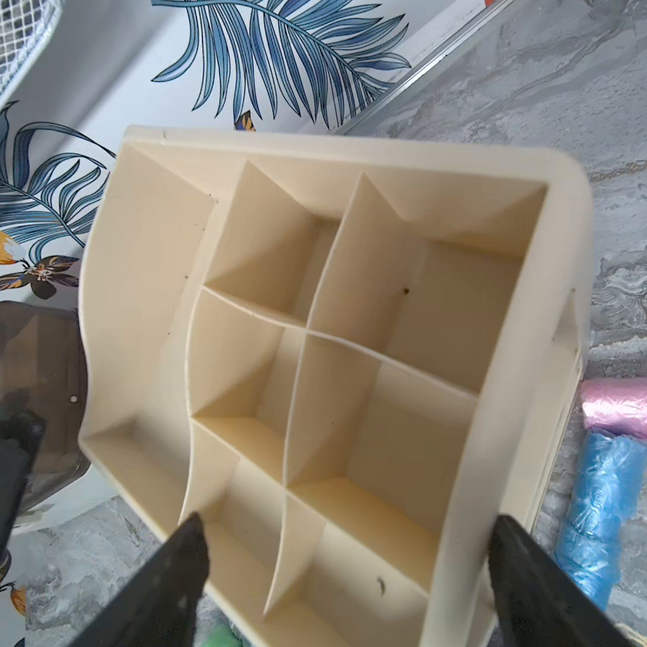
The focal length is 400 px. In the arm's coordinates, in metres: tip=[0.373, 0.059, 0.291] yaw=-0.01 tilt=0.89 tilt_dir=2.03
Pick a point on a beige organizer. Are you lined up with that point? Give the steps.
Beige organizer: at (335, 297)
Spot straight below the gripper: (520, 475)
Gap right in the picture ≈ -0.012 m
Gap up in the picture ≈ 0.063 m
Picture right, in the arm's axes = (cos(yaw), sin(yaw)) = (cos(-0.01), sin(-0.01)) = (1.000, -0.010)
Picture up, in the arm's axes = (-sin(yaw), cos(yaw)) = (0.010, 1.000)
Move = gap right × picture right + gap up × picture up = -0.012 × (1.000, -0.010) + 0.063 × (0.010, 1.000) = (-0.011, 0.063) m
New position = tip + move = (0.373, 0.059) + (-0.011, 0.063) = (0.362, 0.122) m
Length of the move = √((-0.011)² + 0.063²) = 0.064 m
Lined up (within 0.02 m)? 0.064 ≥ 0.02, so no
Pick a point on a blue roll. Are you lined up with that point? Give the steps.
Blue roll: at (613, 458)
Spot straight below the gripper: (520, 475)
Gap right in the picture ≈ 0.067 m
Gap up in the picture ≈ 0.015 m
Picture right, in the arm's axes = (cos(yaw), sin(yaw)) = (cos(-0.01), sin(-0.01)) = (1.000, -0.010)
Picture up, in the arm's axes = (-sin(yaw), cos(yaw)) = (0.010, 1.000)
Move = gap right × picture right + gap up × picture up = 0.067 × (1.000, -0.010) + 0.015 × (0.010, 1.000) = (0.067, 0.014) m
New position = tip + move = (0.373, 0.059) + (0.067, 0.014) = (0.440, 0.073) m
Length of the move = √(0.067² + 0.014²) = 0.068 m
Lined up (within 0.02 m)? 0.068 ≥ 0.02, so no
